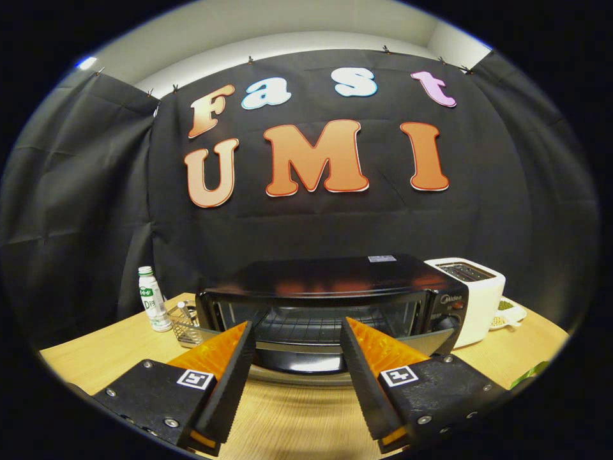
Please give distance of the toaster oven at (334, 299) from the plastic bottle at (151, 299). Tell me briefly.
Approximately 42.4 centimetres.
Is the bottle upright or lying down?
The bottle is standing upright.
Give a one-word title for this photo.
Kitchenette
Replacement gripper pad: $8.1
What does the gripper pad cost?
$8.1
How much distance separates the camera from the spot at (140, 134)? Answer in a sentence.
I'd estimate 72.6 centimetres.
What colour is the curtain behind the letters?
The curtain is black.
I need to know which of the toaster oven at (334, 299) and the plastic bottle at (151, 299) is farther from the camera. Answer in a sentence.
The plastic bottle is the farther one.
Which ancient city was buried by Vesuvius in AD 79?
Pompeii was buried when Vesuvius erupted in AD 79.
